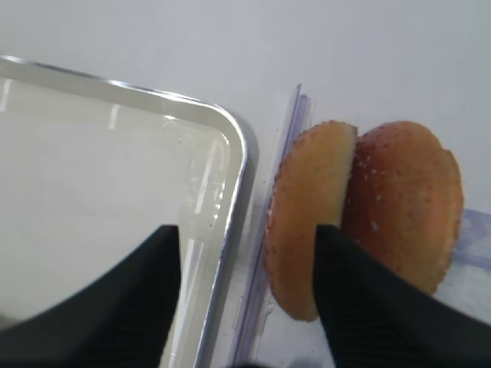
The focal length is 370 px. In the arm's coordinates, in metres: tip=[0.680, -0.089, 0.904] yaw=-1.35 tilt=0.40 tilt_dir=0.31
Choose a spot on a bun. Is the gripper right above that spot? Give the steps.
Bun: pixel (314, 208)
Where the gripper would land: (251, 214)
Offset right in the picture ~ 0.024 m
Offset up in the picture ~ 0.013 m
Picture right, in the arm's axes = (cos(yaw), sin(yaw)) = (cos(-1.35), sin(-1.35)) = (0.219, -0.976)
Picture up, in the arm's axes = (-sin(yaw), cos(yaw)) = (0.976, 0.219)
Move = offset right * picture right + offset up * picture up = 0.024 * (0.219, -0.976) + 0.013 * (0.976, 0.219) = (0.018, -0.021) m
New position = tip + move = (0.680, -0.089) + (0.018, -0.021) = (0.698, -0.110) m
Distance to move = sqrt(0.018**2 + (-0.021)**2) = 0.028 m
Lined up (within 0.02 m)? 0.028 >= 0.02, so no
